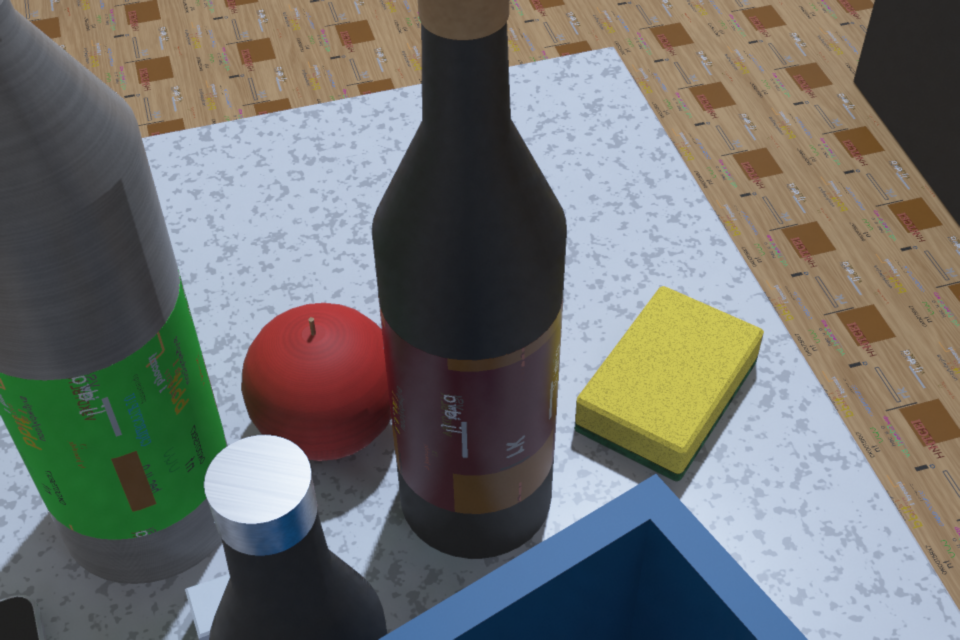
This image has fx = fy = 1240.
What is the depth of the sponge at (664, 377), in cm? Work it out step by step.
Physical span: about 6.5 cm
Endpoints: (616, 346), (722, 415)
Span in the image = sqrt((722 - 616)^2 + (415 - 346)^2) = 126 px
Depth = focal length * physical span / span in the image = 1240 * 6.5 / 126 = 64.0 cm
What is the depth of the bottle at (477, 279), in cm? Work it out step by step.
Physical span: about 7.2 cm
Endpoints: (377, 279), (563, 279)
Span in the image = 563 - 377 = 186 px
Depth = focal length * physical span / span in the image = 1240 * 7.2 / 186 = 48.0 cm
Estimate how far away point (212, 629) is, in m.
0.417
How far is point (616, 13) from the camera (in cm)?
191.0
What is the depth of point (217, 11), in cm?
192.5
